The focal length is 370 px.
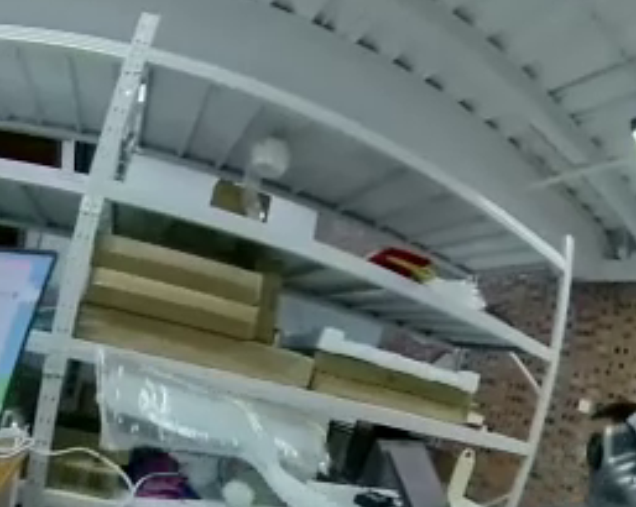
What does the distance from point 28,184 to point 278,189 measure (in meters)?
1.215

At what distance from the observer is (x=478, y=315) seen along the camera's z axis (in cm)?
158.3

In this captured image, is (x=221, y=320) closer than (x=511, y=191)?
Yes

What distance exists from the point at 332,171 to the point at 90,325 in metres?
1.183

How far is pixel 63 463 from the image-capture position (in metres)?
0.708

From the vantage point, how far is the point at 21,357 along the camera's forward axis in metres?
0.347

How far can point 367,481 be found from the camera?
58.78 inches

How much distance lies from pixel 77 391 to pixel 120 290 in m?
0.449

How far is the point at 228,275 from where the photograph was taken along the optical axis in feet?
3.437

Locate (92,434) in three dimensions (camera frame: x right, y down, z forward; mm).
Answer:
(-630, 491, 836)

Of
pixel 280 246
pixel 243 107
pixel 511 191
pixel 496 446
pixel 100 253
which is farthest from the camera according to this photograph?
pixel 511 191

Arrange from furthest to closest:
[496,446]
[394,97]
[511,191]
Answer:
[511,191]
[394,97]
[496,446]

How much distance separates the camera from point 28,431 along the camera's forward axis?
67.8 cm

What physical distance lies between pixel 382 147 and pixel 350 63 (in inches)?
53.09

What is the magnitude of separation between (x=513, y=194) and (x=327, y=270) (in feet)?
7.992

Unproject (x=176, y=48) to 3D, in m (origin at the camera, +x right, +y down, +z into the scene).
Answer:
(-0.698, -1.210, 2.057)

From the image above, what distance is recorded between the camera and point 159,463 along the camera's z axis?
0.993 m

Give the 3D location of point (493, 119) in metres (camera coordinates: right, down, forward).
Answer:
(1.300, -1.017, 2.935)

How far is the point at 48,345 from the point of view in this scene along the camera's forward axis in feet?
2.418

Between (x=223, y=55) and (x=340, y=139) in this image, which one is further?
(x=223, y=55)

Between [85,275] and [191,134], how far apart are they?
866 millimetres

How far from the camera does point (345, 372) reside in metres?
1.243

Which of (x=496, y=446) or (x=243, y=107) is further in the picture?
(x=496, y=446)
